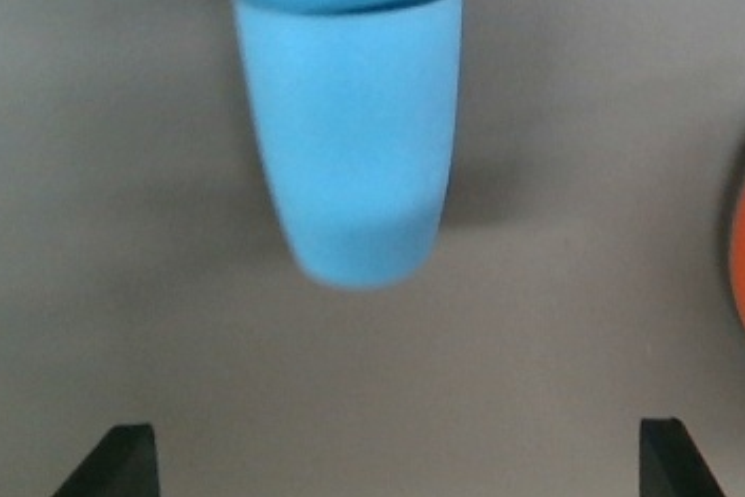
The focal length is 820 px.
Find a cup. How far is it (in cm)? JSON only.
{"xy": [348, 43], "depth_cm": 25.9}
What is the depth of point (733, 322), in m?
0.365
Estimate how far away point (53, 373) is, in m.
0.367
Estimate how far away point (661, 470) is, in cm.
13.1
